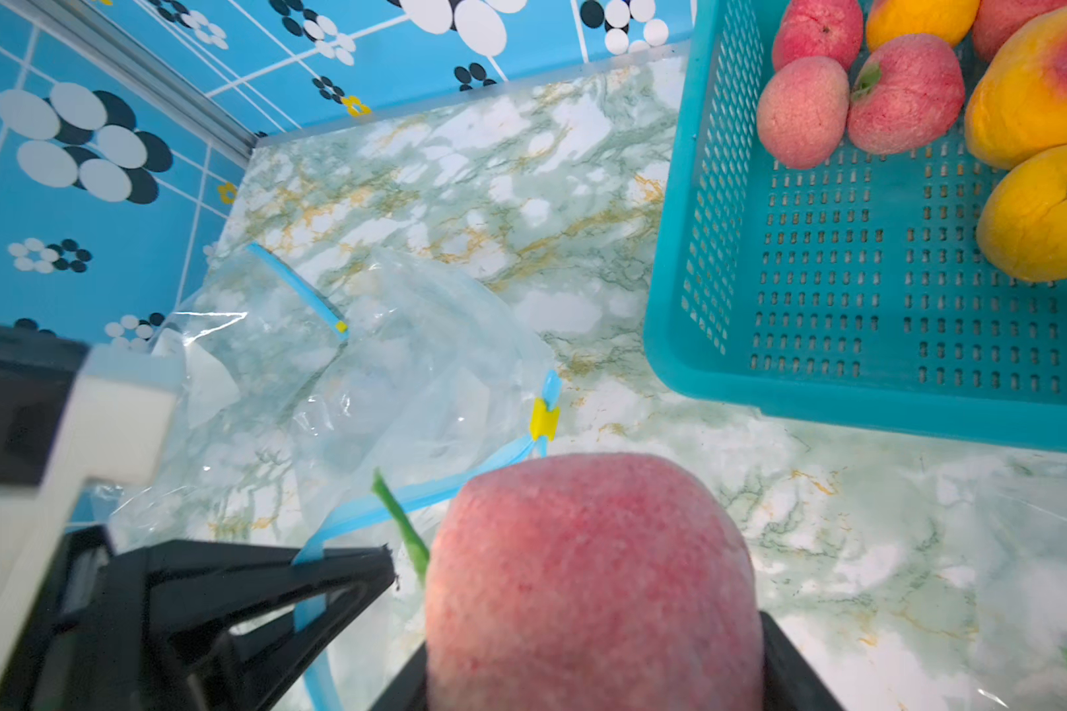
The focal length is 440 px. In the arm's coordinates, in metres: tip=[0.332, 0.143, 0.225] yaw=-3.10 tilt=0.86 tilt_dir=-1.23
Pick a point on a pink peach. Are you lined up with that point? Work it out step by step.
Pink peach: pixel (592, 603)
Spot straight below the gripper: (589, 640)
Offset right in the picture ≈ 0.011 m
Offset up in the picture ≈ 0.011 m
Picture right, in the arm's axes = (cos(yaw), sin(yaw)) = (cos(-3.10), sin(-3.10)) = (-0.999, -0.042)
Picture up, in the arm's axes = (-sin(yaw), cos(yaw)) = (0.042, -0.999)
Move = offset right · picture right + offset up · picture up = 0.011 · (-0.999, -0.042) + 0.011 · (0.042, -0.999) = (-0.011, -0.011) m
New position = tip + move = (0.332, 0.143) + (-0.011, -0.011) = (0.321, 0.132) m
Length of the move = √((-0.011)² + (-0.011)²) = 0.016 m
Lined up (within 0.02 m)? 0.016 < 0.02, so yes
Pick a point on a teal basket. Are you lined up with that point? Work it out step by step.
Teal basket: pixel (820, 411)
Spot straight below the gripper: (589, 640)
Offset right in the picture ≈ 0.069 m
Offset up in the picture ≈ 0.074 m
Picture right, in the arm's axes = (cos(yaw), sin(yaw)) = (cos(-3.10), sin(-3.10)) = (-0.999, -0.042)
Picture up, in the arm's axes = (-sin(yaw), cos(yaw)) = (0.042, -0.999)
Move = offset right · picture right + offset up · picture up = 0.069 · (-0.999, -0.042) + 0.074 · (0.042, -0.999) = (-0.066, -0.077) m
New position = tip + move = (0.332, 0.143) + (-0.066, -0.077) = (0.266, 0.066) m
Length of the move = √((-0.066)² + (-0.077)²) = 0.101 m
Lined up (within 0.02 m)? 0.101 ≥ 0.02, so no
